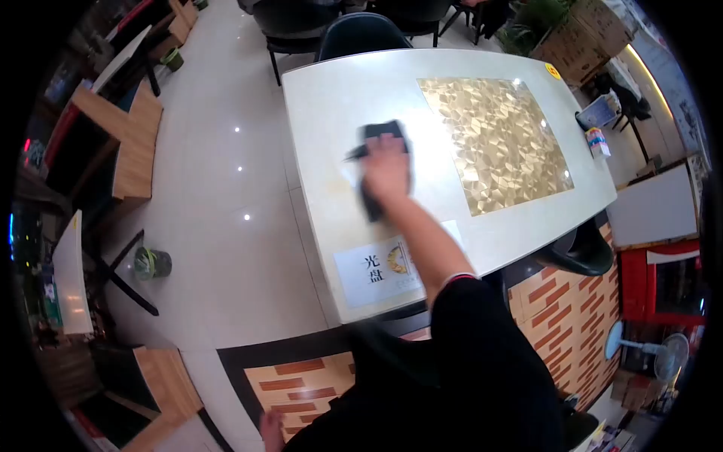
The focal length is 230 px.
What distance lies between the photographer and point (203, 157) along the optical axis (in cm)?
116.9

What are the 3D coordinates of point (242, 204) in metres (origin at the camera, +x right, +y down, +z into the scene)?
(-0.751, -0.163, 1.305)

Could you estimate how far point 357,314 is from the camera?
0.467 metres

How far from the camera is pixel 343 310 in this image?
1.532 feet

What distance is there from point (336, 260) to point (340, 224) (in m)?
0.076

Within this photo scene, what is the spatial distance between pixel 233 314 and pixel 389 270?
1.444 meters

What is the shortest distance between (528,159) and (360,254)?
555 millimetres

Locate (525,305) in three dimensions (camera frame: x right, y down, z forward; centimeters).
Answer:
(110.7, 51.2, 122.7)

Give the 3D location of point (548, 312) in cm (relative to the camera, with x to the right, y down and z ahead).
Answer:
(135.6, 60.0, 120.7)

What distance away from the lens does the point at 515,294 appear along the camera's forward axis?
124.1cm

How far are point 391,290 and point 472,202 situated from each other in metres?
0.277

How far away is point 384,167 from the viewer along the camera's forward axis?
46.9cm

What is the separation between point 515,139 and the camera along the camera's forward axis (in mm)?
539

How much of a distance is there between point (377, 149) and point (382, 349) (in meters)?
0.486

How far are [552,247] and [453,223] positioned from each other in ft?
1.580

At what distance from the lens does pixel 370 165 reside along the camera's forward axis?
18.76 inches

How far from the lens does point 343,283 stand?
0.477m

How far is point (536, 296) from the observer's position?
1232 millimetres
